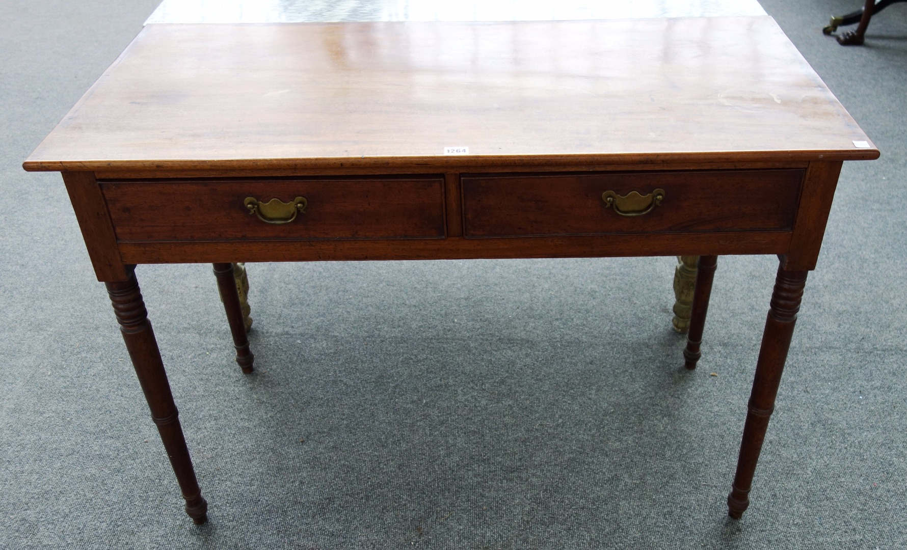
lens-to-drawer front panel located at x=310, y=223 distance (m): 1.55
the spot at x=563, y=169 depth value (m): 1.50
the wooden tabletop located at x=449, y=99-to-spot at x=889, y=362 depth gap (m): 0.49
